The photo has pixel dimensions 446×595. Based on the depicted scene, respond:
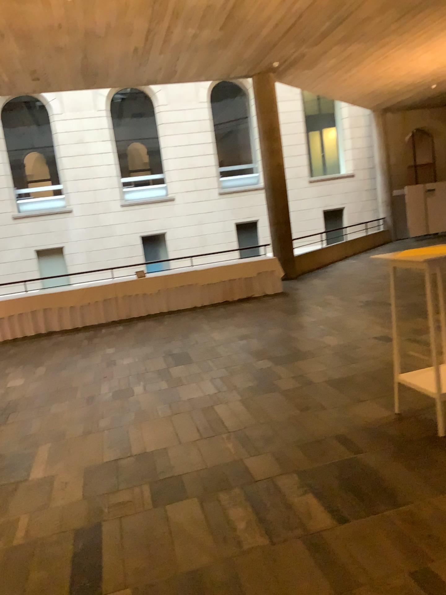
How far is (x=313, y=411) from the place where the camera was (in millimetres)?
3809

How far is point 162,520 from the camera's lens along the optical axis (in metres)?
2.66

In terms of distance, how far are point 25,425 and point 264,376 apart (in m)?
2.22

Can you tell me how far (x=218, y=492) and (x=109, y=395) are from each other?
2294 millimetres

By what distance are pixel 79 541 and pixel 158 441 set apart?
3.67ft

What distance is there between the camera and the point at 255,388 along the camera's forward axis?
4.50m

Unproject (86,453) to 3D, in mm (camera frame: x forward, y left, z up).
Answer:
(3629, 1000, -1193)

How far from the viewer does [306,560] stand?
2.22 meters

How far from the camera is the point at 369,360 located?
4.74 m

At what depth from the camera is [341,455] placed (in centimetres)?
309

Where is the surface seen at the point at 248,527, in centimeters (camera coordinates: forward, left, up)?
(251, -14, -120)

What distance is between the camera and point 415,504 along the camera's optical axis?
2496mm

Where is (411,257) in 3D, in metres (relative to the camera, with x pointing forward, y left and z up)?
(3.26, -1.25, 0.22)

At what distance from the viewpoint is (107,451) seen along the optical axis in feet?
11.9

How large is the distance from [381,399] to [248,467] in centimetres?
133

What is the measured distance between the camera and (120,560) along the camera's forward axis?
94.6 inches
